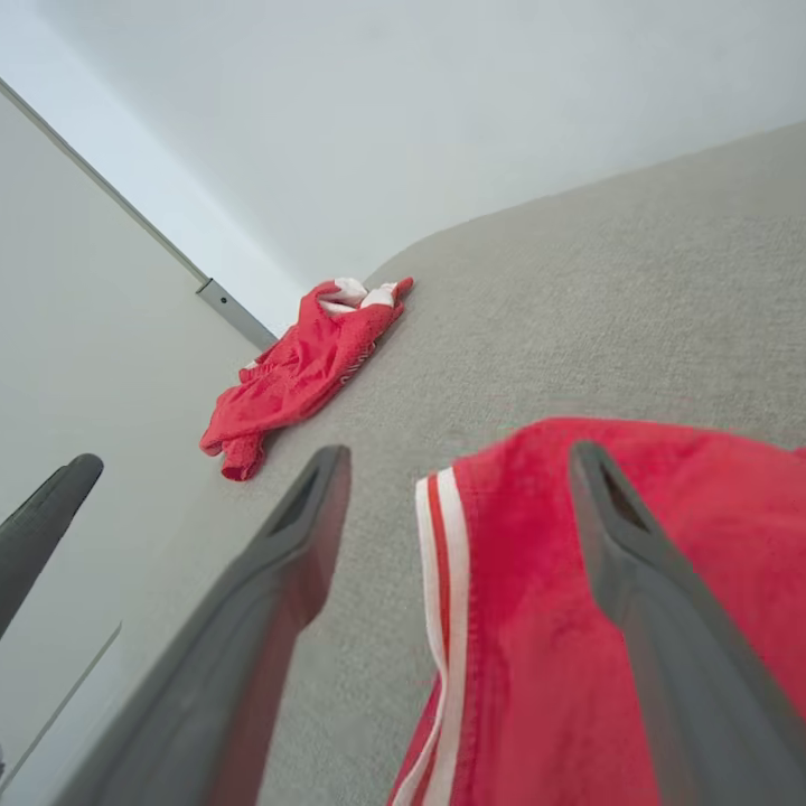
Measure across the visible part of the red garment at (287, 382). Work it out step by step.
Real size ≈ 17.1 cm
Opposite edges: (225, 454), (367, 291)
Apparent size = √((367 - 225)² + (454 - 291)²) = 216 px
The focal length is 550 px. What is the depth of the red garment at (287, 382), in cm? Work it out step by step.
Distance from the camera = focal length · real size / apparent size = 550 · 17.1 / 216 = 43.5 cm
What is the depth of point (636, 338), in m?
0.24
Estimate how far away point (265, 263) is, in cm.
111.9
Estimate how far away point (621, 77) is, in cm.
50.4
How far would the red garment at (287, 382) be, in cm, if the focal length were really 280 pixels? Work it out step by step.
Distance from the camera = focal length · real size / apparent size = 280 · 17.1 / 216 = 22.2 cm
